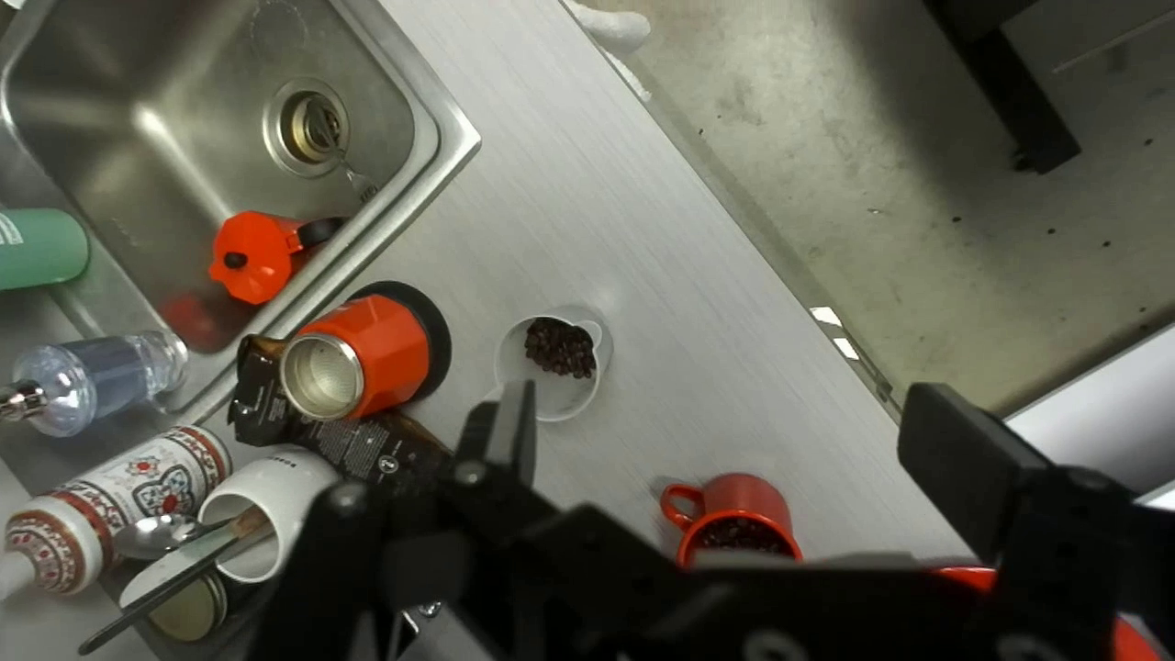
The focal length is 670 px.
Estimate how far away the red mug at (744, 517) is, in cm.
54.4
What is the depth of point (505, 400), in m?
0.148
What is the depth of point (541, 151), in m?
0.575
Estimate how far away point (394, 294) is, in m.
0.626
